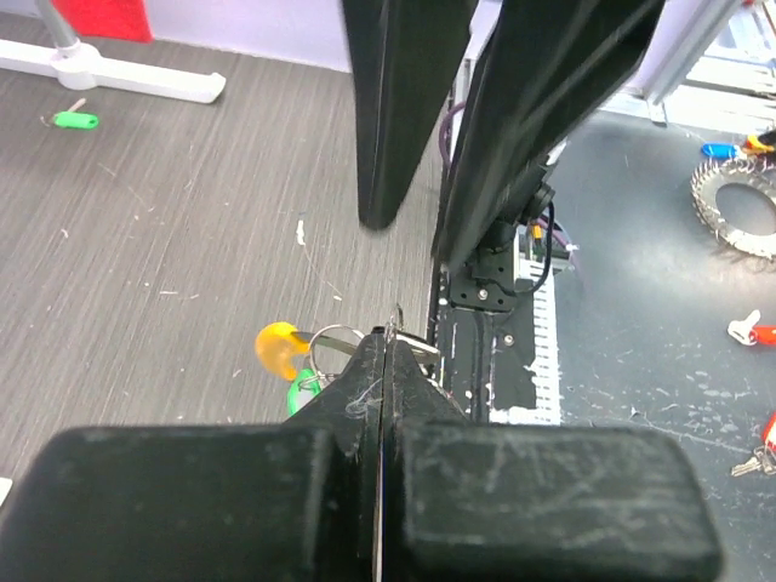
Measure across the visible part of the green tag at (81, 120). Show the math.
True span ≈ 5.1 cm
Edge pixels: (53, 118), (98, 122)
Apparent span = √((98 - 53)² + (122 - 118)²) = 45 px
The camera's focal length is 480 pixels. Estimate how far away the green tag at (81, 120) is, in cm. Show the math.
Distance = focal length · true span / apparent span = 480 · 5.1 / 45 = 54.4 cm
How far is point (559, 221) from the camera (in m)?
0.572
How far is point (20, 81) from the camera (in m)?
0.588
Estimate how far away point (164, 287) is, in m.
0.479
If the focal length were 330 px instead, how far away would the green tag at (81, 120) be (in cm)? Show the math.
Distance = focal length · true span / apparent span = 330 · 5.1 / 45 = 37.4 cm
